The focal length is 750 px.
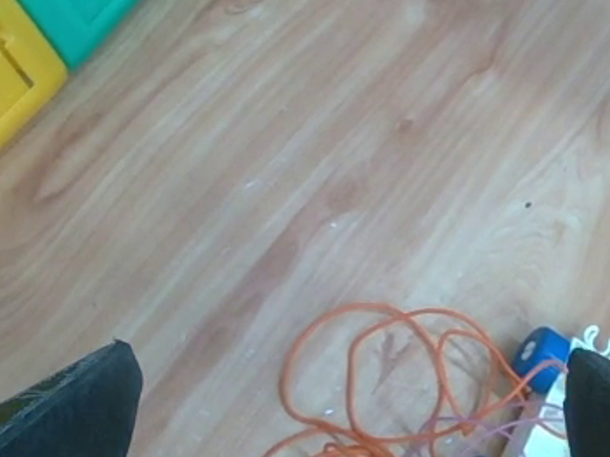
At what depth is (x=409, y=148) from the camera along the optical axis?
1.171 ft

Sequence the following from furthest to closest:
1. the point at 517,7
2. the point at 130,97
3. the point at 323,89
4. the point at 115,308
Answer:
1. the point at 517,7
2. the point at 323,89
3. the point at 130,97
4. the point at 115,308

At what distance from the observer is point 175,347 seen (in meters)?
0.303

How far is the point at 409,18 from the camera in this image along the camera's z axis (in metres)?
0.382

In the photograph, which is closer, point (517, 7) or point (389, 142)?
point (389, 142)

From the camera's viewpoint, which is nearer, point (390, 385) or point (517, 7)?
point (390, 385)

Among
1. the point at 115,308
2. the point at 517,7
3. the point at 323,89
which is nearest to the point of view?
the point at 115,308

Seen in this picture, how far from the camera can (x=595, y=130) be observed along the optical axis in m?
0.385

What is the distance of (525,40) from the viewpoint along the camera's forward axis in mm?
394

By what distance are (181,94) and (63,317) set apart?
0.111 metres

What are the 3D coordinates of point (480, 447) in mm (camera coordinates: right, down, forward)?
(76, 95, 314)

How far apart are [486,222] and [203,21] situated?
161 millimetres

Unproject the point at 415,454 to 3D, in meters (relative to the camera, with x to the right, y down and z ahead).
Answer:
(0.046, 0.095, 0.308)

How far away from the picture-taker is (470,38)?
0.386m

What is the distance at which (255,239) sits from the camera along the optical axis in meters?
0.325

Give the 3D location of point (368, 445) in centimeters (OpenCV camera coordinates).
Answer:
(2.6, 9.0, 30.4)

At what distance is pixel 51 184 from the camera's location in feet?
1.034

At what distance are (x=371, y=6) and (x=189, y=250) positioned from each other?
15.8cm

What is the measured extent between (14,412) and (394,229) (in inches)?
9.84

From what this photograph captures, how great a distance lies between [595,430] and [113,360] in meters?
0.086

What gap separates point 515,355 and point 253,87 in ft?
0.554

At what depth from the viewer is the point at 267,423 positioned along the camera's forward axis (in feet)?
0.984

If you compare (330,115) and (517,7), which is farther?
(517,7)
